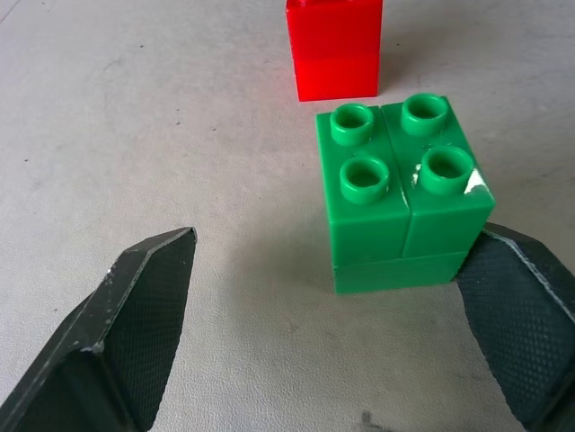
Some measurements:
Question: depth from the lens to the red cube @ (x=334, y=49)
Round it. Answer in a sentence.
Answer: Relative to the camera, the red cube @ (x=334, y=49) sits at a depth of 12 cm.

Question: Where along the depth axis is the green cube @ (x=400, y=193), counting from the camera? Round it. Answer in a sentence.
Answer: The depth at the green cube @ (x=400, y=193) is 7 cm.

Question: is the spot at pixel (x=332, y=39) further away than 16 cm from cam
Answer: No.

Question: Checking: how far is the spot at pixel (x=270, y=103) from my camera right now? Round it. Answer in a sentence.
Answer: The distance between the lens and the spot at pixel (x=270, y=103) is 14 cm.

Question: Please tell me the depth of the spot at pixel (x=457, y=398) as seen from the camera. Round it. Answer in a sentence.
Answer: The distance from the camera to the spot at pixel (x=457, y=398) is 8 cm.

